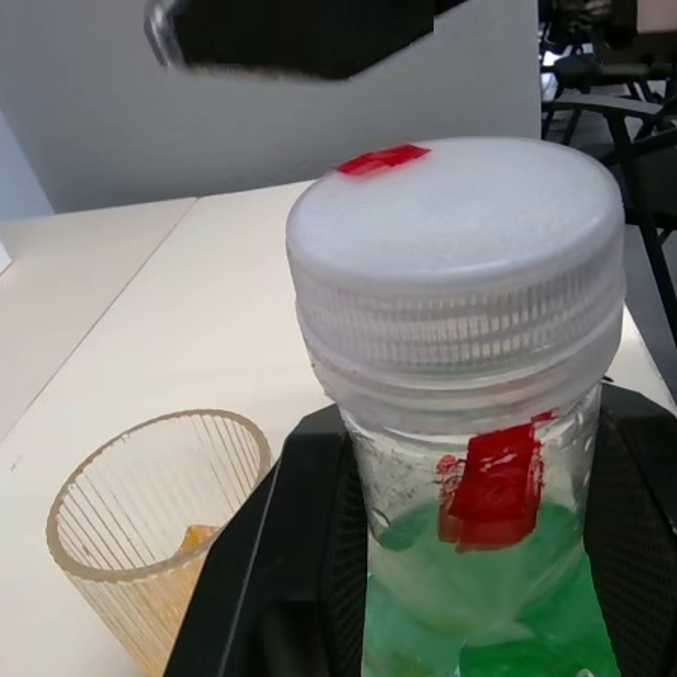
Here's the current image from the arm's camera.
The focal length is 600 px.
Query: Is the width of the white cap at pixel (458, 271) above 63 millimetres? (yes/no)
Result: no
